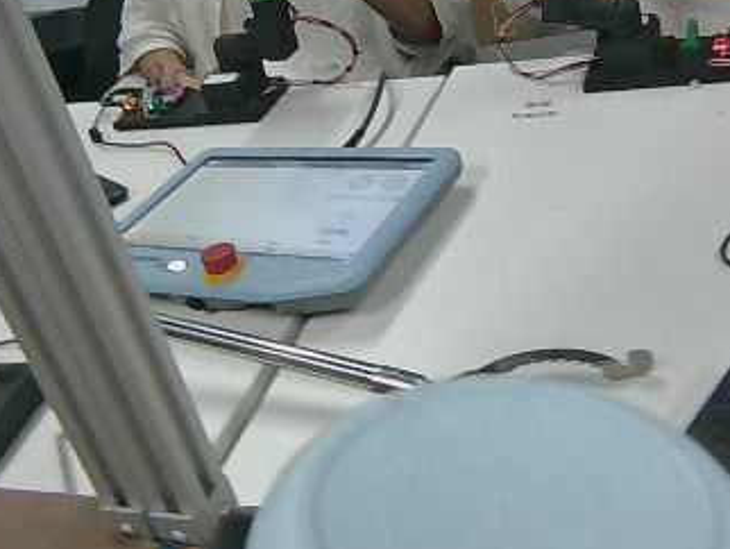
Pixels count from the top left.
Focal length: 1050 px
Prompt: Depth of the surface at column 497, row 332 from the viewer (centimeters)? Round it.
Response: 76 cm

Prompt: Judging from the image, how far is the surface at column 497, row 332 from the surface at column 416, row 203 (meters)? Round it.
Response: 0.15 m

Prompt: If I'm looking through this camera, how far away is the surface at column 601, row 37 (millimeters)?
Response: 1013 mm

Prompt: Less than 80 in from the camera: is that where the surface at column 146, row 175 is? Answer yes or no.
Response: yes

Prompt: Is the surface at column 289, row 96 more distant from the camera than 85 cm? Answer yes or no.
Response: yes

